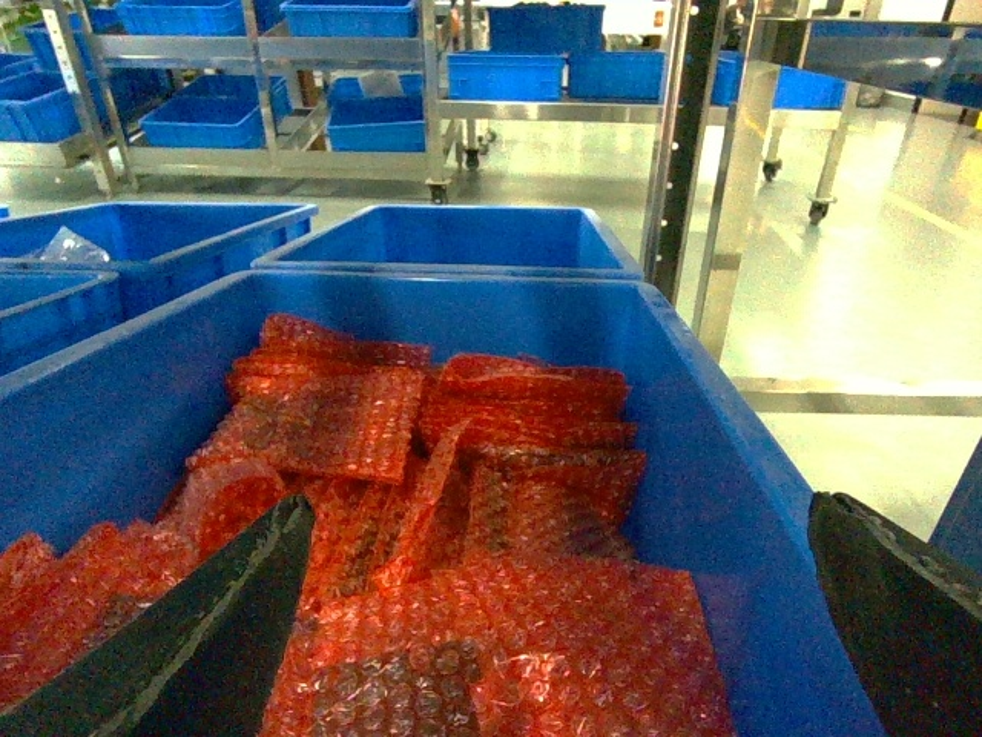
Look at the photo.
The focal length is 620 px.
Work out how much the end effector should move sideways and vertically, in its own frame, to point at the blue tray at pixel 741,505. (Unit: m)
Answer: right 0.080 m, down 0.085 m
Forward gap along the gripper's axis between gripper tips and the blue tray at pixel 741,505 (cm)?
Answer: 10.1 cm
